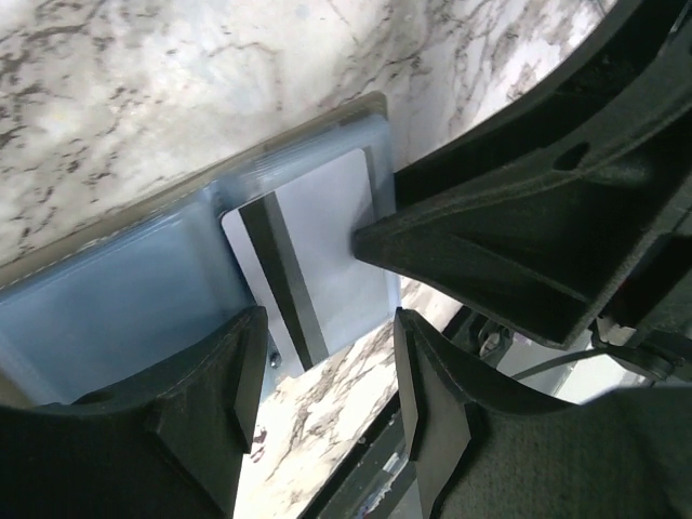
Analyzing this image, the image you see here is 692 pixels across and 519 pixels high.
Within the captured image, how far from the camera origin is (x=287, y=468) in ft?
0.763

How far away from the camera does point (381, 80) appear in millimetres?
165

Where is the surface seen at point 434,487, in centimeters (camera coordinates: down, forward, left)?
(4.7, 8.9, -1.8)

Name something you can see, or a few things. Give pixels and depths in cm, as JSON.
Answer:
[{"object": "silver-grey credit card", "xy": [315, 261], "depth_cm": 15.4}]

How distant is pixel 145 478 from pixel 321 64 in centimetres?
12.9

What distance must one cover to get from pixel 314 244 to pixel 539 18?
0.190 metres

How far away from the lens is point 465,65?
19.9 centimetres

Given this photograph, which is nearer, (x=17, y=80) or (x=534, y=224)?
(x=17, y=80)

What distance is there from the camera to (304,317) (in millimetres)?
166

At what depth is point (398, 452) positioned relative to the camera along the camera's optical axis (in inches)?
13.55

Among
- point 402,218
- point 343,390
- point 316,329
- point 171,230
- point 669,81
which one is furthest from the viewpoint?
point 343,390

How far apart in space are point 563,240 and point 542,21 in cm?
16.9

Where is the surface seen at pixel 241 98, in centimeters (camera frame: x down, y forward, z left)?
(-5.0, 12.7, 3.3)

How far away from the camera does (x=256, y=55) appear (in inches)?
4.92

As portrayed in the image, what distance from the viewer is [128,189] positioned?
4.52 inches

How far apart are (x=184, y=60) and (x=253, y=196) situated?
0.134 feet

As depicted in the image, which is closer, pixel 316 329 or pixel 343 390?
pixel 316 329

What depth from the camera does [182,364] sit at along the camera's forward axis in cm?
9.2
